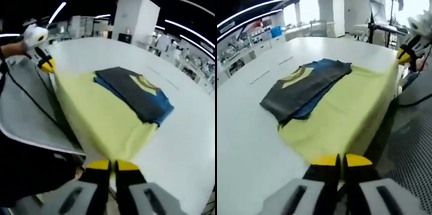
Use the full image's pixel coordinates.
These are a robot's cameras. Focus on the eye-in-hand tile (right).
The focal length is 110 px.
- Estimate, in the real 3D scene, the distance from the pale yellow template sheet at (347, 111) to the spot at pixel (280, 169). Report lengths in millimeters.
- Around 202 millimeters.
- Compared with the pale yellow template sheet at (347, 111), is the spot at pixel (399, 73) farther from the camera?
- Yep.
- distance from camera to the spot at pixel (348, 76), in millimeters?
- That's 358 millimeters.
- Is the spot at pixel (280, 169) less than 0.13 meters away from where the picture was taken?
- Nope.
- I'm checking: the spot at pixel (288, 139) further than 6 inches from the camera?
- Yep.
